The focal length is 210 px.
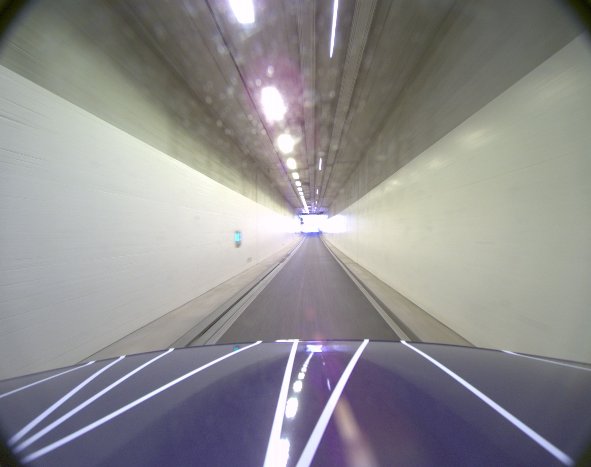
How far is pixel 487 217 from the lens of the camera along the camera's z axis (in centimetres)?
243

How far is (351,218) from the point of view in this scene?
37.4 feet

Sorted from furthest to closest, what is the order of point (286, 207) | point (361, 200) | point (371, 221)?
point (286, 207)
point (361, 200)
point (371, 221)

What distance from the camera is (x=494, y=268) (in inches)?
92.6

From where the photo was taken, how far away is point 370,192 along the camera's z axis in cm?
755

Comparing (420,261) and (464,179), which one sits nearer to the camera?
(464,179)

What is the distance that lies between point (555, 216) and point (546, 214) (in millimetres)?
62

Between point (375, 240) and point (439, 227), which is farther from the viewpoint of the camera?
point (375, 240)

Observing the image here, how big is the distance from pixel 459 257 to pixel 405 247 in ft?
5.57

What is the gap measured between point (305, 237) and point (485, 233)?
36125mm

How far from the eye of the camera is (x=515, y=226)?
2.11m

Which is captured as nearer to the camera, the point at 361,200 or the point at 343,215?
the point at 361,200

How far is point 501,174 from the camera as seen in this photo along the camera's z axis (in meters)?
2.27

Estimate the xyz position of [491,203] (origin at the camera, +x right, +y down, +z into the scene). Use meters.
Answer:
(2.25, -0.37, 2.40)

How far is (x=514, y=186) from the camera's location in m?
2.11

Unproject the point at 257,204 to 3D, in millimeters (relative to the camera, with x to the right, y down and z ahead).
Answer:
(-1931, -1535, 10330)

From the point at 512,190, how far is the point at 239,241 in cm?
708

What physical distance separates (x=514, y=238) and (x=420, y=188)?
2101mm

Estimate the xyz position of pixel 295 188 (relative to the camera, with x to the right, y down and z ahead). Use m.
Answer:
(-0.08, -3.57, 15.78)

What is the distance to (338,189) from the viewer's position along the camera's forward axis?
16.3 meters

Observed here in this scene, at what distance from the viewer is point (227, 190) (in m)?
6.80

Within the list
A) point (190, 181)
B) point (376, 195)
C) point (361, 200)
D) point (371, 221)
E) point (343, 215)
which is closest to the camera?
point (190, 181)

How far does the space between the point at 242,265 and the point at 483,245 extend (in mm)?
7169
